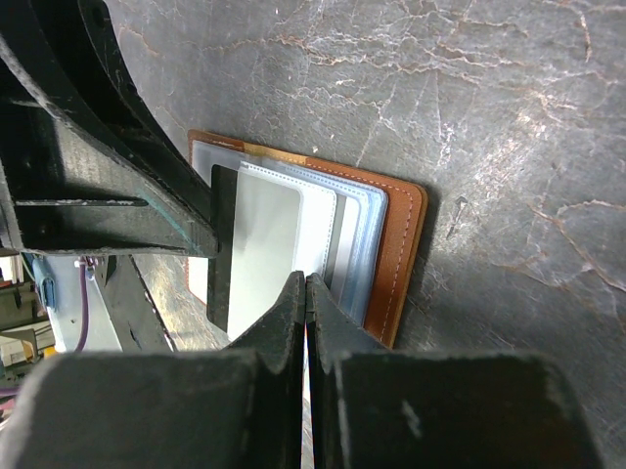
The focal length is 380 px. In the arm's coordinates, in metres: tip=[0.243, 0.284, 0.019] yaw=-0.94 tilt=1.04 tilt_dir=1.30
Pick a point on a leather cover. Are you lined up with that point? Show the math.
Leather cover: pixel (407, 204)
Going straight down, the gripper lands at: (329, 274)
Offset right in the picture ≈ 0.040 m
Offset up in the picture ≈ 0.031 m
Picture right, in the arm's axes = (cos(yaw), sin(yaw)) = (cos(-0.94), sin(-0.94)) = (0.590, -0.808)
Picture up, in the arm's axes = (-sin(yaw), cos(yaw)) = (0.808, 0.590)
Move = offset right * picture right + offset up * picture up = 0.040 * (0.590, -0.808) + 0.031 * (0.808, 0.590) = (0.049, -0.014) m
Goal = tip + move = (0.243, 0.284) + (0.049, -0.014) = (0.292, 0.270) m
Length of the move = sqrt(0.049^2 + (-0.014)^2) = 0.051 m
Lined up (within 0.02 m)? 0.051 >= 0.02, so no
